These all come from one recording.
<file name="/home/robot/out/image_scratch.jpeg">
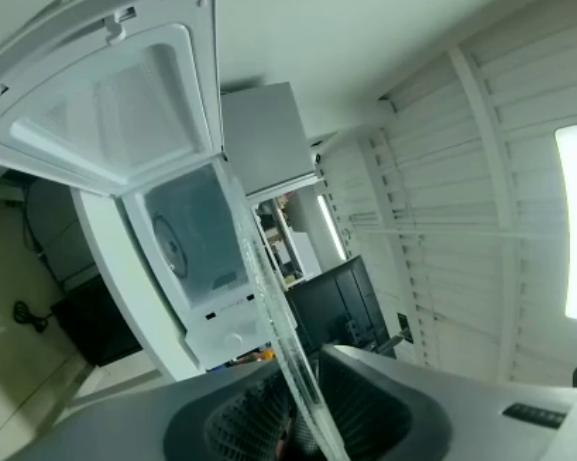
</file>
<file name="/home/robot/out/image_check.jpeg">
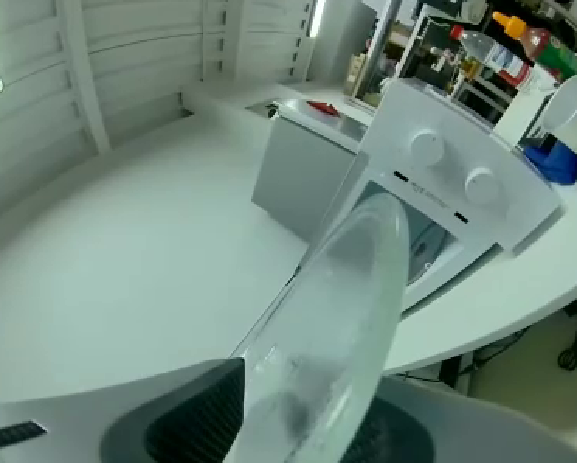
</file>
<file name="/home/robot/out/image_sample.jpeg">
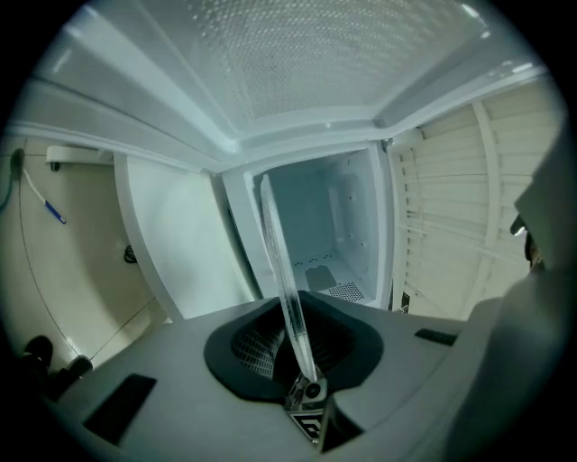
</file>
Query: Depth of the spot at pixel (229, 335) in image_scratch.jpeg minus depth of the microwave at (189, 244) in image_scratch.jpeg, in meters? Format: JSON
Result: {"value_m": -0.23}
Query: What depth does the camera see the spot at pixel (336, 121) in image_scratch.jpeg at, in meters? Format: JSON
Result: {"value_m": 1.88}
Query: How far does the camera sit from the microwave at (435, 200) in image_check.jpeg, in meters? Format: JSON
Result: {"value_m": 0.30}
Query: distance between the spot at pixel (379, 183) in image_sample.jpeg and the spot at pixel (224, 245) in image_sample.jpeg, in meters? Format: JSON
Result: {"value_m": 0.24}
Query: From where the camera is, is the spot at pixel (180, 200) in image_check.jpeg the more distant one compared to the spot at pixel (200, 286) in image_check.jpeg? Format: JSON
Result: {"value": true}
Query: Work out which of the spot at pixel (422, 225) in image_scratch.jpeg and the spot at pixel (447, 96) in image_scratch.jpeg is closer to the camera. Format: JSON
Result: {"value": "spot at pixel (447, 96) in image_scratch.jpeg"}
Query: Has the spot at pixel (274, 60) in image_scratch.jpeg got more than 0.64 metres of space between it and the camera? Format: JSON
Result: {"value": true}
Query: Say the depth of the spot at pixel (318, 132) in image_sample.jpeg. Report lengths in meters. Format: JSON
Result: {"value_m": 0.11}
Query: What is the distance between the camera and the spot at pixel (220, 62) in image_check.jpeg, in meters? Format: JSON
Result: {"value_m": 2.35}
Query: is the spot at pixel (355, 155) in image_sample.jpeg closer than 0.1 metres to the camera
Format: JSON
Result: {"value": false}
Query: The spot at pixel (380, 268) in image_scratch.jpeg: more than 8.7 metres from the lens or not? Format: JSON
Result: {"value": false}
